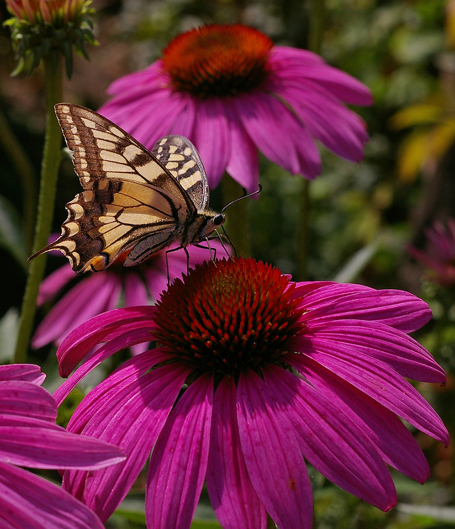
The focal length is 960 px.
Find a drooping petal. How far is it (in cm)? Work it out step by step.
Location: (376, 384)
Edge pixels: (302, 338), (448, 434)
Size in pixels = √((448 - 302)² + (434 - 338)²) = 175 px
True size ≈ 3.8 cm
Distance from the camera = focal length · true size / size in pixels = 960 · 3.8 / 175 = 20.8 cm
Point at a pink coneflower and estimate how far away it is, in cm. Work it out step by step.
Location: (243, 102)
Edge pixels: (110, 87), (363, 121)
Size in pixels = √((363 - 110)² + (121 - 87)²) = 255 px
True size ≈ 8.6 cm
Distance from the camera = focal length · true size / size in pixels = 960 · 8.6 / 255 = 32.4 cm
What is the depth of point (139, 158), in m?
0.26
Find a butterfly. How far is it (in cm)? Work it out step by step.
Location: (130, 193)
Edge pixels: (55, 113), (203, 240)
Size in pixels = √((203 - 55)² + (240 - 113)²) = 195 px
True size ≈ 5.3 cm
Distance from the camera = focal length · true size / size in pixels = 960 · 5.3 / 195 = 26.1 cm
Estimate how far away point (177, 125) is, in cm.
31.1
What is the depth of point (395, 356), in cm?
21.8
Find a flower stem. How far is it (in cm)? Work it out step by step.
Location: (44, 205)
Edge pixels: (23, 362), (60, 61)
Size in pixels = √((60 - 23)² + (362 - 61)²) = 303 px
True size ≈ 8.6 cm
Distance from the camera = focal length · true size / size in pixels = 960 · 8.6 / 303 = 27.2 cm
